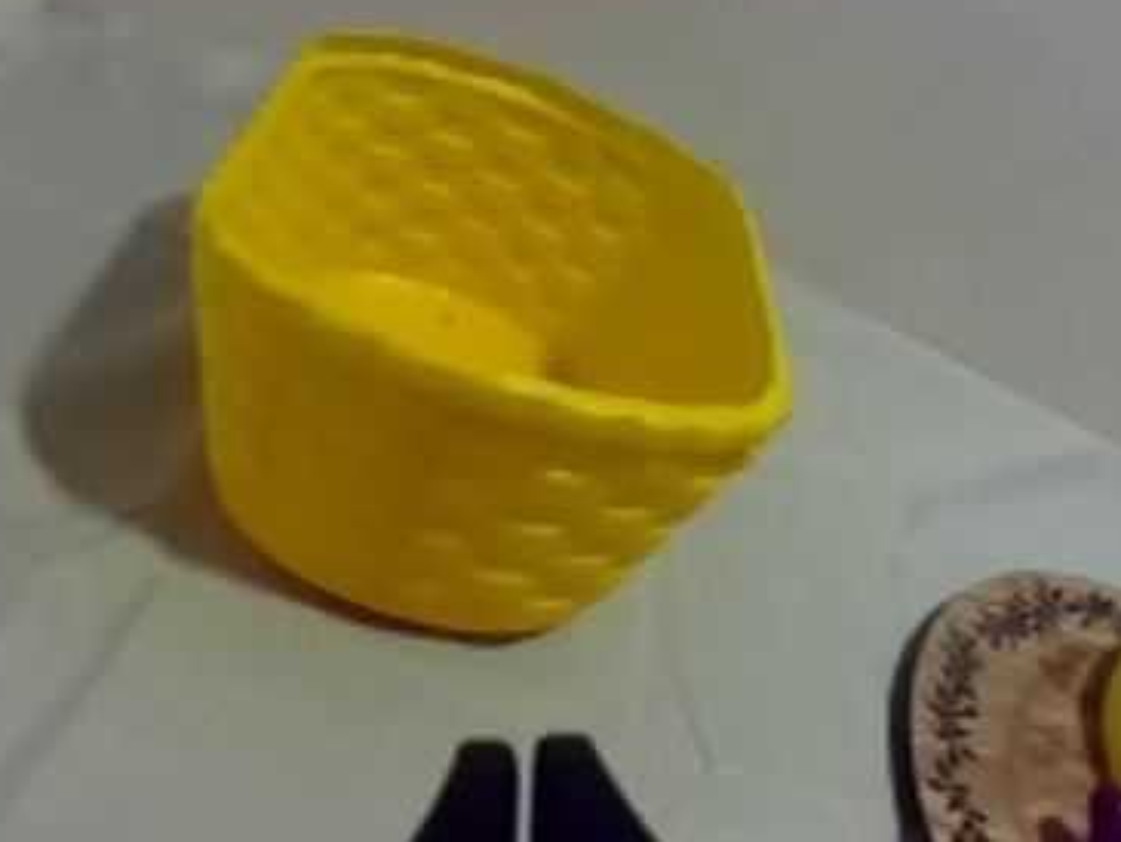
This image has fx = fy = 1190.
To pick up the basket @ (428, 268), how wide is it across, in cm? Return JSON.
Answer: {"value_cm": 17.1}
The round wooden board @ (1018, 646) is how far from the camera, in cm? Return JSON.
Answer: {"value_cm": 47.5}
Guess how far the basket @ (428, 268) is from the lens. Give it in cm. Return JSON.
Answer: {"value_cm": 52.9}
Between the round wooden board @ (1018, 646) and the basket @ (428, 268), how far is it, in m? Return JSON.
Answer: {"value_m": 0.310}
